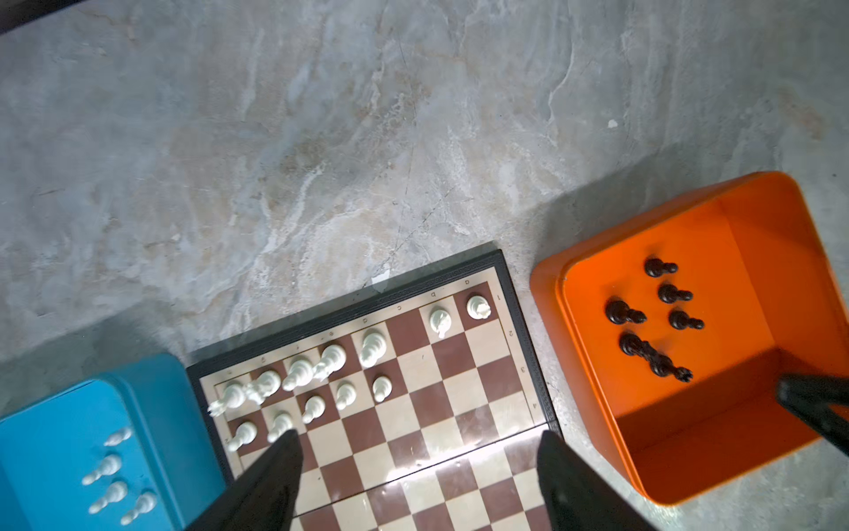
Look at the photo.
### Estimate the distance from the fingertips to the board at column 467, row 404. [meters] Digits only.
0.176

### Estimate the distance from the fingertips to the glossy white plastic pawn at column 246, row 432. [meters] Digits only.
0.224

